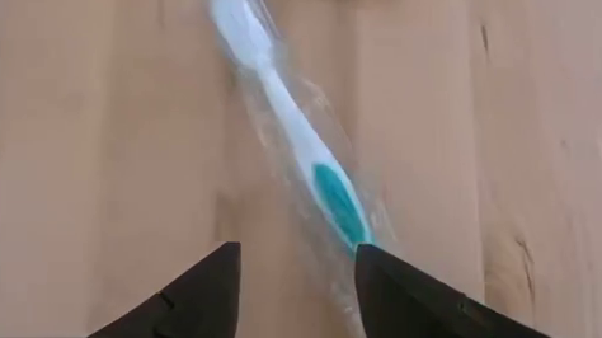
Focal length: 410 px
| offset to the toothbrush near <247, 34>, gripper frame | Left: 0.018 m, up: 0.055 m and forward: 0.055 m |
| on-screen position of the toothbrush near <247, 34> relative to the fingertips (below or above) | Above |
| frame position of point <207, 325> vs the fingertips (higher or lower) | Lower |
